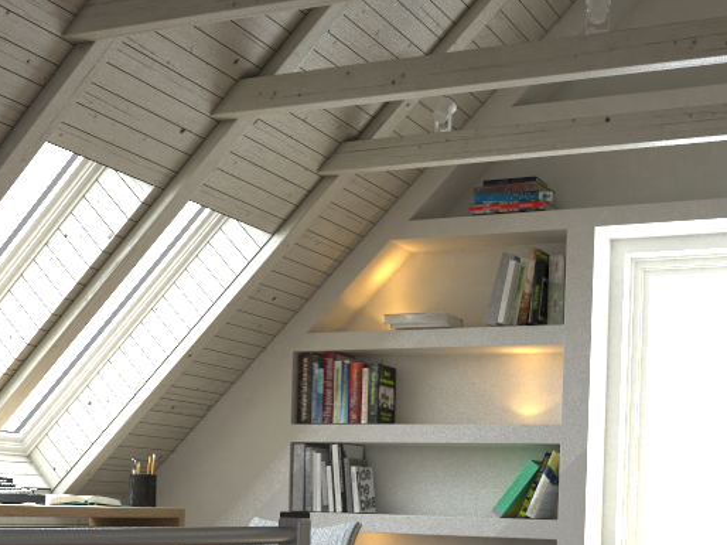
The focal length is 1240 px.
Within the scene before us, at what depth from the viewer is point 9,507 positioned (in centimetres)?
345

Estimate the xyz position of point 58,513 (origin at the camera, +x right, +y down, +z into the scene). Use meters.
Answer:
(-0.90, 0.70, 3.63)

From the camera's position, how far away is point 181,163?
3622 millimetres

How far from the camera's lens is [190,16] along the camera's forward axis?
2878 millimetres

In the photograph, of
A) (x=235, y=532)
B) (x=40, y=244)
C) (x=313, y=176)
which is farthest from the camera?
(x=313, y=176)

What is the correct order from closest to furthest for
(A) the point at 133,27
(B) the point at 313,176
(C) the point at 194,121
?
(A) the point at 133,27 < (C) the point at 194,121 < (B) the point at 313,176

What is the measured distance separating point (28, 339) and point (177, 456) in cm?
119

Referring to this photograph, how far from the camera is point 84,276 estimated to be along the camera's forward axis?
3687 mm

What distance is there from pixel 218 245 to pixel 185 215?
141mm

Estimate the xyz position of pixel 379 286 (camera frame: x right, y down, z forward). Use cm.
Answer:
(6, 5, 474)

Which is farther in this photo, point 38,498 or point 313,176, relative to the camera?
point 313,176

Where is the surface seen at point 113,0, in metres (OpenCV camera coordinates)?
(-0.55, -0.58, 2.98)

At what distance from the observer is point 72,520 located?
4.50 metres

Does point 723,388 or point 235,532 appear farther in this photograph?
point 723,388

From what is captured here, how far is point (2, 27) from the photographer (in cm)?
291

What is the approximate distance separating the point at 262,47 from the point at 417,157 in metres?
0.65

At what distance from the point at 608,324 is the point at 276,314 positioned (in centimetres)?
118

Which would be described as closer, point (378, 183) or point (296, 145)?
point (296, 145)

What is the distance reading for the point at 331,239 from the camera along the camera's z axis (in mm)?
4442

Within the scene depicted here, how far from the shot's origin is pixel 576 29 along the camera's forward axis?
4357 mm

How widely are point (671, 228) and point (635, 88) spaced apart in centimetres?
54

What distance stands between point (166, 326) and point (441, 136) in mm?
1148

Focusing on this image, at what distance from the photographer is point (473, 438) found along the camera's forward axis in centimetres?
426
